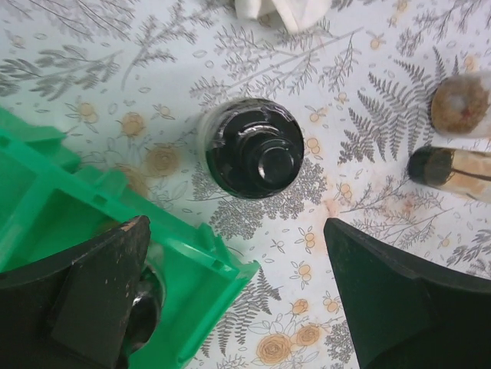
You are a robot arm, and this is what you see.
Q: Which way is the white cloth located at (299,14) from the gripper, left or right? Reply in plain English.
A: Right.
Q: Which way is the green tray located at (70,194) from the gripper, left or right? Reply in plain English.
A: Left.
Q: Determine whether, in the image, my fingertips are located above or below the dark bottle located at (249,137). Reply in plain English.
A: In the image, the fingertips are below the dark bottle located at (249,137).
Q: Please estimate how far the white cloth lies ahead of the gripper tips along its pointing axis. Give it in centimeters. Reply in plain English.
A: That'd be 16.2 cm.
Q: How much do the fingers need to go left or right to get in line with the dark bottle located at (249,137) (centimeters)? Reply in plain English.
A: I'd say 0.6 cm to the right.
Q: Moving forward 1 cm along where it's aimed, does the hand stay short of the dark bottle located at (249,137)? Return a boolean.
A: True
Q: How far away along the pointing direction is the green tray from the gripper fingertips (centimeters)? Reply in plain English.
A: Around 2.9 cm to go.
